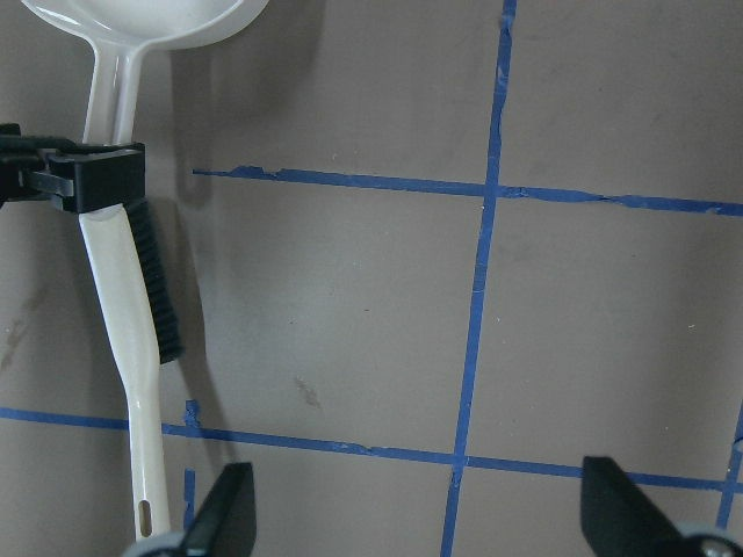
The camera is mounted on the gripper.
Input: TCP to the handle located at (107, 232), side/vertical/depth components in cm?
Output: I'd say 21.5 cm to the left, 6.5 cm up and 25.7 cm forward.
